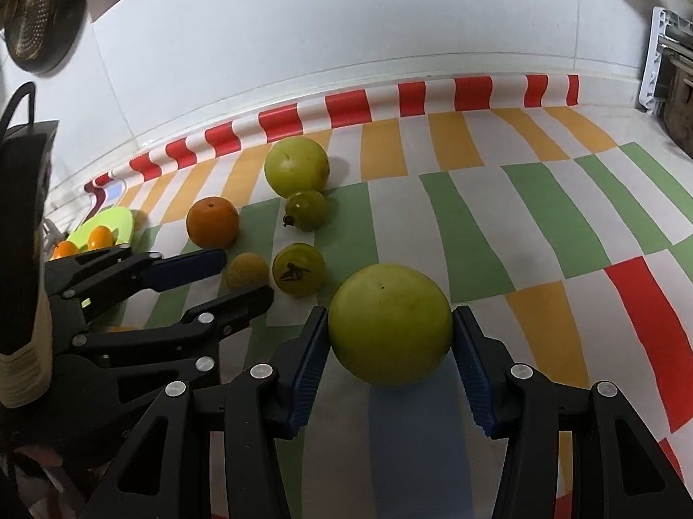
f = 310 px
[request] Not the length, the width: how wide is the large yellow-green fruit located at (x=390, y=318)?
Options: 18 millimeters | 28 millimeters | 66 millimeters | 43 millimeters
[reply] 43 millimeters
[request] Work out whether the striped cloth or the large yellow-green fruit located at (x=390, y=318) is the more distant one.
Options: the large yellow-green fruit | the striped cloth
[reply] the striped cloth
